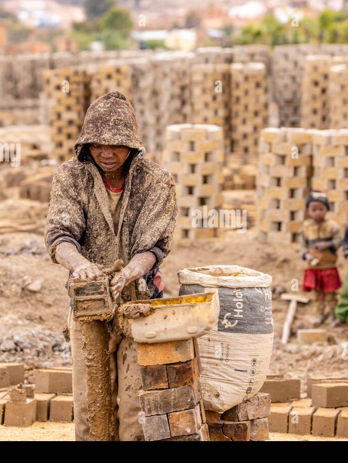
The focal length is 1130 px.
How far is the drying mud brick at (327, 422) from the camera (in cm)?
826.6
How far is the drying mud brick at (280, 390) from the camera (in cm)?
888.3
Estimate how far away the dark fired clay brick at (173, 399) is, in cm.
577.0
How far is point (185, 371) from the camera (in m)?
5.820
